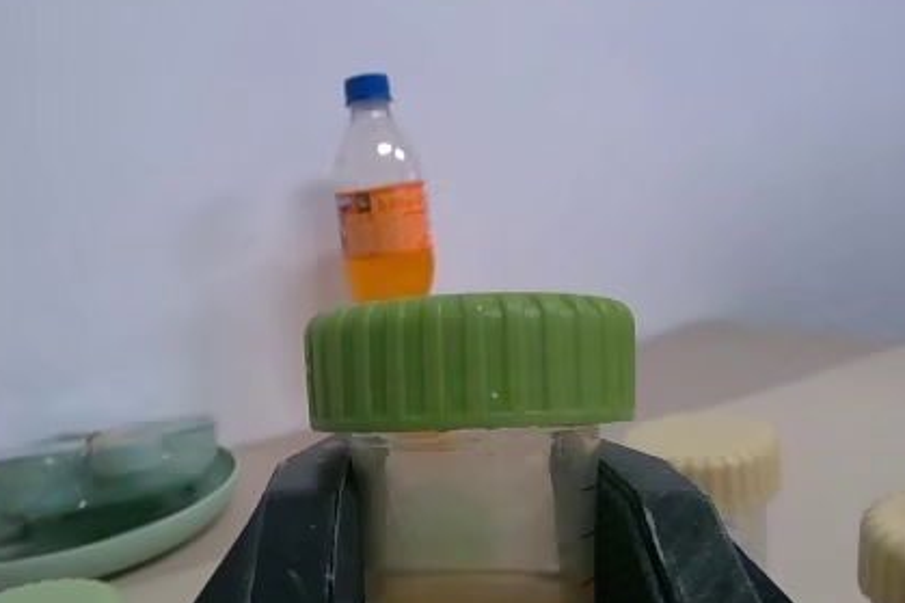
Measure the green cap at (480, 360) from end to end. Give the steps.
True size ≈ 3.3 cm
Edges: (308, 367), (634, 355)
Apparent size = √((634 − 308)² + (367 − 355)²) = 326 px
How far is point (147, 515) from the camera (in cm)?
49.0
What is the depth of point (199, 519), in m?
0.50
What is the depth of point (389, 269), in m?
0.60
